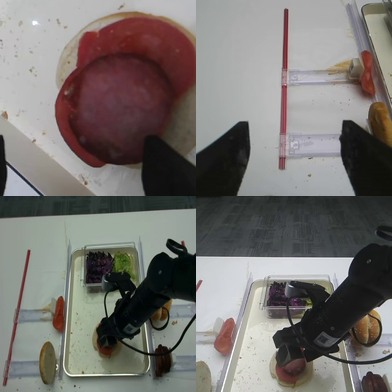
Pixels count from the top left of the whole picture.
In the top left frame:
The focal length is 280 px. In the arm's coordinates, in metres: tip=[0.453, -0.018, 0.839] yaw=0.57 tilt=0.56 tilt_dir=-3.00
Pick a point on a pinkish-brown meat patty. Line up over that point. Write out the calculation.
Pinkish-brown meat patty: pixel (121, 106)
Spot straight below the gripper: (102, 136)
Error right in the image ≈ 0.010 m
Error up in the image ≈ 0.017 m
Image right, in the arm's axes = (cos(yaw), sin(yaw)) = (cos(0.57), sin(0.57)) = (0.842, 0.540)
Image up, in the arm's axes = (-sin(yaw), cos(yaw)) = (-0.540, 0.842)
Move = error right * image right + error up * image up = 0.010 * (0.842, 0.540) + 0.017 * (-0.540, 0.842) = (-0.001, 0.020) m
Target = tip + move = (0.453, -0.018) + (-0.001, 0.020) = (0.452, 0.002) m
Length of the move = sqrt((-0.001)^2 + 0.020^2) = 0.02002 m
Lined up already (within 0.02 m)? 0.02002 >= 0.02, so no
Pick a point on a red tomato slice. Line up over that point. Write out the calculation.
Red tomato slice: pixel (159, 42)
Spot straight below the gripper: (102, 136)
Error right in the image ≈ 0.024 m
Error up in the image ≈ 0.048 m
Image right, in the arm's axes = (cos(yaw), sin(yaw)) = (cos(0.57), sin(0.57)) = (0.842, 0.540)
Image up, in the arm's axes = (-sin(yaw), cos(yaw)) = (-0.540, 0.842)
Move = error right * image right + error up * image up = 0.024 * (0.842, 0.540) + 0.048 * (-0.540, 0.842) = (-0.006, 0.053) m
Target = tip + move = (0.453, -0.018) + (-0.006, 0.053) = (0.447, 0.035) m
Length of the move = sqrt((-0.006)^2 + 0.053^2) = 0.053 m
Lined up already (within 0.02 m)? 0.053 >= 0.02, so no
